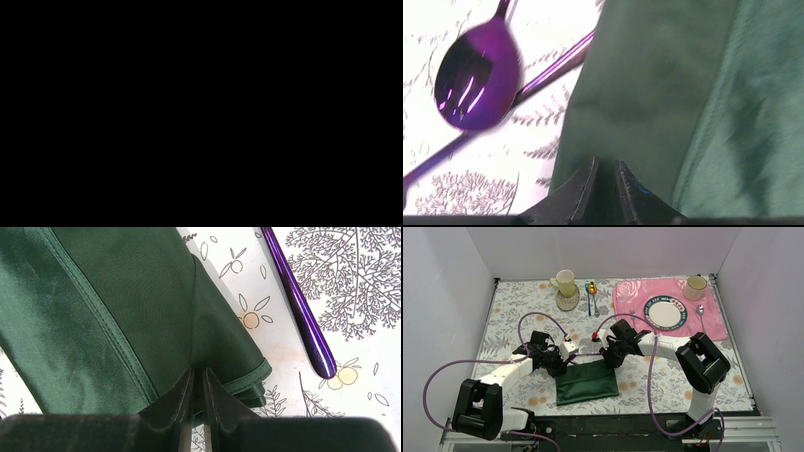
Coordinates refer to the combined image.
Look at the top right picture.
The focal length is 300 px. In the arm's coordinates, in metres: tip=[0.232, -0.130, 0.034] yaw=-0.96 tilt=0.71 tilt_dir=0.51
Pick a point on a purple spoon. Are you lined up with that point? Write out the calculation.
Purple spoon: at (478, 84)
Where the gripper would land if lowered vertically: (604, 158)
Error right in the picture ≈ -0.060 m
Error up in the picture ≈ 0.040 m
Picture right, in the arm's axes = (cos(yaw), sin(yaw)) = (cos(-0.96), sin(-0.96)) = (0.574, -0.819)
Picture up, in the arm's axes = (-sin(yaw), cos(yaw)) = (0.819, 0.574)
Move = error right × picture right + error up × picture up = -0.060 × (0.574, -0.819) + 0.040 × (0.819, 0.574) = (-0.002, 0.072) m
Goal = tip + move = (0.232, -0.130) + (-0.002, 0.072) = (0.230, -0.058) m
Length of the move = √((-0.002)² + 0.072²) = 0.072 m
Lined up (within 0.02 m)? 0.072 ≥ 0.02, so no
